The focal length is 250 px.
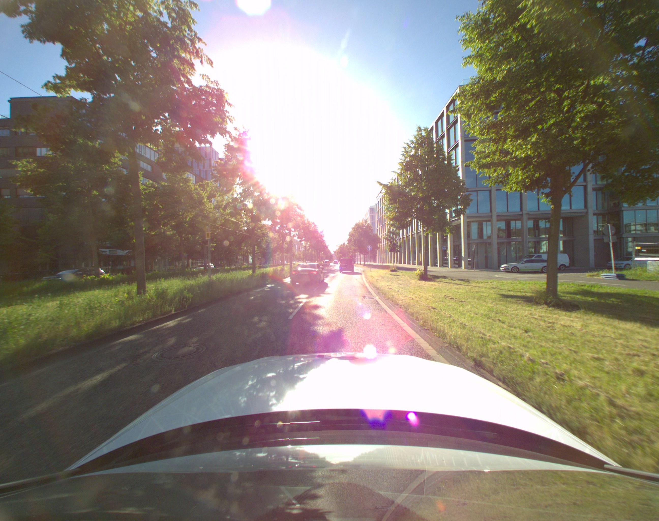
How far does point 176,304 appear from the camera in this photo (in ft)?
23.2

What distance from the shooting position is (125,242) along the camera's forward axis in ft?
107

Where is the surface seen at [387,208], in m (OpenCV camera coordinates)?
(4.07, -3.83, 18.82)

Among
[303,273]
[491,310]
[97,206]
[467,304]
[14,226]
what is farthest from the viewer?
[14,226]

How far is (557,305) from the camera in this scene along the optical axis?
22.1 ft

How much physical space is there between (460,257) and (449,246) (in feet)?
17.6

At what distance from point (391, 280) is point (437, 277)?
3.36 meters

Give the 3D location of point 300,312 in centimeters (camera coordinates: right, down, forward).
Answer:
(-99, 153, 721)

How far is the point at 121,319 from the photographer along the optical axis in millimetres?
5429

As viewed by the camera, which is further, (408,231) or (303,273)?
(408,231)

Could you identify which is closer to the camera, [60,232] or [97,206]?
[97,206]

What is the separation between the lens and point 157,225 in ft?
87.7

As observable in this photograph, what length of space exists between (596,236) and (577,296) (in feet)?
122

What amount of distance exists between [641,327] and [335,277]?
17024 mm

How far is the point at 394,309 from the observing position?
7.47m

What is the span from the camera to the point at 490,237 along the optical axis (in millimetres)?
34838

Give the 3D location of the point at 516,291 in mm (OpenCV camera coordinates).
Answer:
(7350, 1303, 9942)

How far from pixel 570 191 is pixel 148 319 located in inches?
455

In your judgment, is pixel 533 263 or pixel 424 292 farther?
pixel 533 263

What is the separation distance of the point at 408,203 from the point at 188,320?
1358cm

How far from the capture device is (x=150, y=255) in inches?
1586

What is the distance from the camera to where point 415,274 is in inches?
810

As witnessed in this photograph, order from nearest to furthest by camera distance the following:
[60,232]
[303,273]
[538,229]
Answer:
1. [303,273]
2. [60,232]
3. [538,229]
